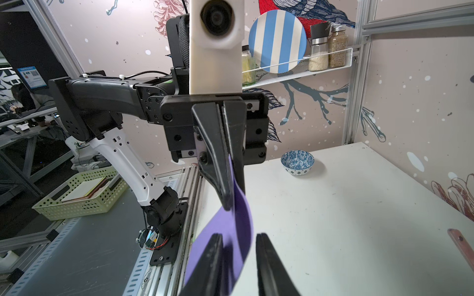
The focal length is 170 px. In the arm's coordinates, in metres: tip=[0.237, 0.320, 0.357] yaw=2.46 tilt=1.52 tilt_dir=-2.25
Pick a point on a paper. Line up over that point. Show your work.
Paper: pixel (238, 212)
Spot straight below the gripper: (238, 241)
Offset right in the image ≈ 0.001 m
Offset up in the image ≈ 0.007 m
Image right, in the arm's axes = (cos(yaw), sin(yaw)) = (cos(2.46), sin(2.46)) = (-0.777, 0.630)
Image up, in the arm's axes = (-sin(yaw), cos(yaw)) = (-0.630, -0.777)
Move = offset right · image right + offset up · image up = 0.001 · (-0.777, 0.630) + 0.007 · (-0.630, -0.777) = (-0.005, -0.005) m
New position = tip + move = (0.237, 0.320) + (-0.005, -0.005) = (0.232, 0.315) m
Length of the move = √((-0.005)² + (-0.005)²) = 0.007 m
Already lined up (within 0.02 m)? 0.007 < 0.02, so yes
